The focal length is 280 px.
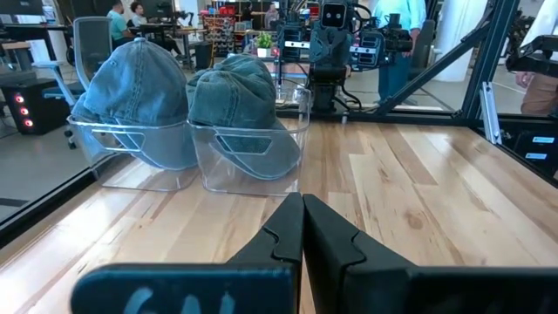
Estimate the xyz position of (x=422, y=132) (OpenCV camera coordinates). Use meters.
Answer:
(0.313, -0.061, 0.621)

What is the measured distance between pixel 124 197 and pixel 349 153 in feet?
1.209

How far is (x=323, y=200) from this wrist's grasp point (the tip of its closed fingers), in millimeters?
285

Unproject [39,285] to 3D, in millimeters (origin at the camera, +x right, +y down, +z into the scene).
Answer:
(-227, 119, 263)

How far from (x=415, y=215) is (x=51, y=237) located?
43.5 cm

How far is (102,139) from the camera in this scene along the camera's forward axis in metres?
0.453

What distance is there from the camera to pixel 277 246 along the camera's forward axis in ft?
0.215

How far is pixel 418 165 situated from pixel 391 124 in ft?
0.658

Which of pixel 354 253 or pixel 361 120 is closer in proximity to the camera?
pixel 354 253

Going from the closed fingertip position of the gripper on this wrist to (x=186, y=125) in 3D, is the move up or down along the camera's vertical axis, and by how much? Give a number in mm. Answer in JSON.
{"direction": "up", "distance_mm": 77}

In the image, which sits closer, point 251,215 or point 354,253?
point 354,253

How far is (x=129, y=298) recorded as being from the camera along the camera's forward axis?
35 mm

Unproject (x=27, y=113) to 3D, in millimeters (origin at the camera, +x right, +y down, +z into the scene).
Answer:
(-2314, -417, 2546)

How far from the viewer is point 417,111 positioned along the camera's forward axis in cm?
72.1

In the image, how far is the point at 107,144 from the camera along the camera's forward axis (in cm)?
45.8

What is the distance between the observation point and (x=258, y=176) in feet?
1.437

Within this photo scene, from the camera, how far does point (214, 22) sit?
3679 millimetres

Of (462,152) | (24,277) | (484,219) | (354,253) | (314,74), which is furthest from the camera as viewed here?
(314,74)

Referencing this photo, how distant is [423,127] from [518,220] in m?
0.325

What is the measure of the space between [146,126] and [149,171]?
7.0 cm

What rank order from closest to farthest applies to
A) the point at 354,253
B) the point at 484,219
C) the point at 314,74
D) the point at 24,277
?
the point at 354,253 < the point at 24,277 < the point at 484,219 < the point at 314,74

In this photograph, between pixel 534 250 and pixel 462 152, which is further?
pixel 462 152

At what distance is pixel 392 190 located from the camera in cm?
41.2

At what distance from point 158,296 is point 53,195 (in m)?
0.452

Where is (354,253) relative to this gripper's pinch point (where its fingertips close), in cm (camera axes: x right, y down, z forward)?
(0.6, 0.2, -4.7)

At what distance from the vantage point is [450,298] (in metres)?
0.036

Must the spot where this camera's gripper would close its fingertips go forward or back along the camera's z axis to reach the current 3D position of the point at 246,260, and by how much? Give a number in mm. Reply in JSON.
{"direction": "back", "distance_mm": 51}
